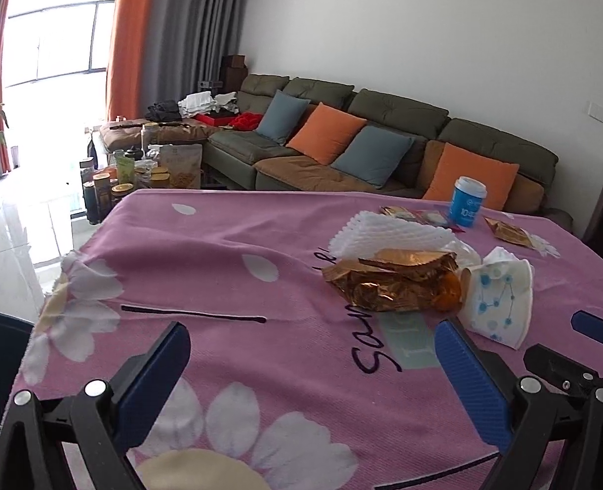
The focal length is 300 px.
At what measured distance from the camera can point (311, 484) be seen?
0.12 meters

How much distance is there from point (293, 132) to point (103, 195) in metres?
1.55

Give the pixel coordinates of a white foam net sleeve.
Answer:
(388, 227)

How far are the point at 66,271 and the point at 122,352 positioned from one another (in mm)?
99

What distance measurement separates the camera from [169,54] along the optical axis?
111.35 inches

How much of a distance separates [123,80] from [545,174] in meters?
3.89

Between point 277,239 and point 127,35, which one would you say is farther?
point 127,35

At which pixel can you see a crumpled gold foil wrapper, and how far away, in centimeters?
(393,281), 24.0 centimeters

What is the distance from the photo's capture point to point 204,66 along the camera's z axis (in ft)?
10.32

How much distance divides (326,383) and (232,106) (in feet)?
9.92

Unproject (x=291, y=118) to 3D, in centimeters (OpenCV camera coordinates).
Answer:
(-8.2, -93.5, 212.5)

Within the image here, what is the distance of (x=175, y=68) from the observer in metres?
2.96

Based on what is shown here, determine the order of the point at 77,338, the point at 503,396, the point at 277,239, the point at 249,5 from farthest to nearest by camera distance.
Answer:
the point at 249,5, the point at 277,239, the point at 77,338, the point at 503,396

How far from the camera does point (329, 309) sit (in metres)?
0.25

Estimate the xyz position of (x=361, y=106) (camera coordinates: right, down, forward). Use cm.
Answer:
(40.6, -95.3, 191.4)

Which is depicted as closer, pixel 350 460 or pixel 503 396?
pixel 503 396

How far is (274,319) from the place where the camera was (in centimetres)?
23.5

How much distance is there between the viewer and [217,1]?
273.0cm

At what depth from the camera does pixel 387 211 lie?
0.43 metres
